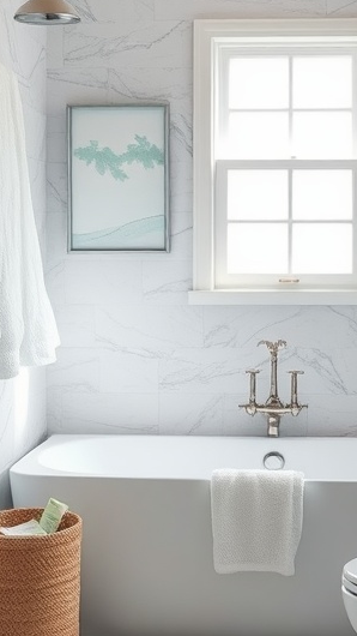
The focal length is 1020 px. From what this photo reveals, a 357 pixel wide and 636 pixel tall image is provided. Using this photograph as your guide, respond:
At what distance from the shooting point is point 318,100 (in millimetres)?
4159

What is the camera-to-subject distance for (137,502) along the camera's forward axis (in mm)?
3436

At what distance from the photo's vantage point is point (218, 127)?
4207mm

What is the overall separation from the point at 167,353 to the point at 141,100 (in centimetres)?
104

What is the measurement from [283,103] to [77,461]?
166 centimetres

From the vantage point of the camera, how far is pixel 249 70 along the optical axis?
13.7 feet

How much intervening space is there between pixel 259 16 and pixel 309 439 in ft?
5.62

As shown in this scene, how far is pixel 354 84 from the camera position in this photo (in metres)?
4.13

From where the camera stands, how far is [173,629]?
348 cm

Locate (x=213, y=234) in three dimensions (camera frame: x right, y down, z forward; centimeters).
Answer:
(15, -34, 420)

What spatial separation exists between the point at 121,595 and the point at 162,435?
0.86 metres

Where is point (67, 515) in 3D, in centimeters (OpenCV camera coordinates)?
(-36, 64, 339)

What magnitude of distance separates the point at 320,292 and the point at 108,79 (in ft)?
4.02

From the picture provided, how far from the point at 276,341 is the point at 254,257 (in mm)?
361

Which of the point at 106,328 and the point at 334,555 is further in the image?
the point at 106,328

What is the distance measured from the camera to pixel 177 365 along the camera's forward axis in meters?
4.20

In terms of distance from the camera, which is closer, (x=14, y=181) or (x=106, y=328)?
(x=14, y=181)

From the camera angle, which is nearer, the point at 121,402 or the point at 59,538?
the point at 59,538

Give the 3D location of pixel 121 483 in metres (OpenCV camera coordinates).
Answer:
(-0.19, 0.54, 3.44)

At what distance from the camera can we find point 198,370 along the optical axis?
4196 mm

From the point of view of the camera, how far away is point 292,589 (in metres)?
3.41
